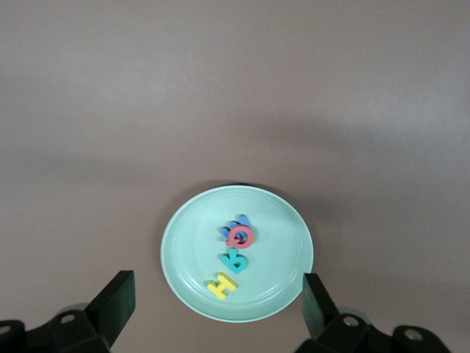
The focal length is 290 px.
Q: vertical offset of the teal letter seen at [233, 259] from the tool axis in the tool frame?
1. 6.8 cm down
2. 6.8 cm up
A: 1. 6.8 cm down
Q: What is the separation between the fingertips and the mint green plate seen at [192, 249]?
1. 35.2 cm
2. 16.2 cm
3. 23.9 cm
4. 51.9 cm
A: 3. 23.9 cm
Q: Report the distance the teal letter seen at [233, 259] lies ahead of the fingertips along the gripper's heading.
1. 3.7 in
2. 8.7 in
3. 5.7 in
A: 2. 8.7 in
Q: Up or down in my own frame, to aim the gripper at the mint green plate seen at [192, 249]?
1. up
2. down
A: 2. down
